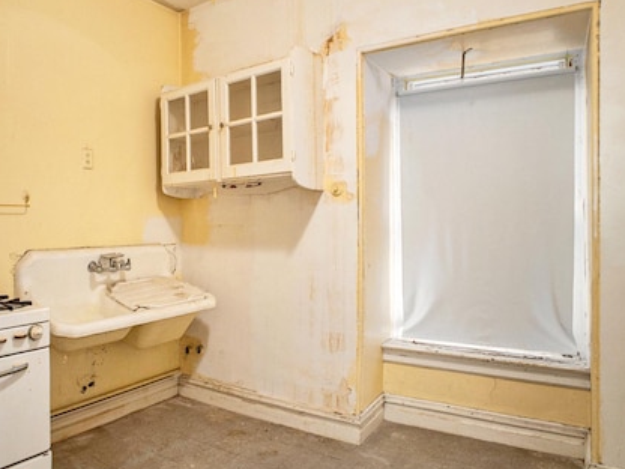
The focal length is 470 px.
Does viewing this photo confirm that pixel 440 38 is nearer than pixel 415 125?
Yes

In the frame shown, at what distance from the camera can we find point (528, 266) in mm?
2815

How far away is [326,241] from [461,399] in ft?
3.78

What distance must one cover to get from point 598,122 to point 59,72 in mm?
2652

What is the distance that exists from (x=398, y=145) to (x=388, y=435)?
1724 mm

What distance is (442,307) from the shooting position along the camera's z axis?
302 cm

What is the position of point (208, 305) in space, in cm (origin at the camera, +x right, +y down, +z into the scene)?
(-60, 40, 266)

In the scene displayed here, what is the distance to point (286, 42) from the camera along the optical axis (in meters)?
2.77

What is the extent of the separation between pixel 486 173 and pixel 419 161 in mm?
388

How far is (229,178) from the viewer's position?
2.62 meters

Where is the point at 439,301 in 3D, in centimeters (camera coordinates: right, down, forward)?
(76, 40, 303)

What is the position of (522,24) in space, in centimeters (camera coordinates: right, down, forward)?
(96, -97, 226)

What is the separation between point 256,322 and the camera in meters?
2.94

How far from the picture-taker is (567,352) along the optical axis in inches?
109

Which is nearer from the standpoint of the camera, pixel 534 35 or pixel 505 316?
pixel 534 35

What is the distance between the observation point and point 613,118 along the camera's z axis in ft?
6.83

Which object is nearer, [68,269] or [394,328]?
[68,269]

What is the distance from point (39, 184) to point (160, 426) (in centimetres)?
153

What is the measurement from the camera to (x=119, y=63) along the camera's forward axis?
9.09ft

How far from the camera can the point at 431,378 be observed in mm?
2876

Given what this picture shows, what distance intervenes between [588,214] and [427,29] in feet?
3.97
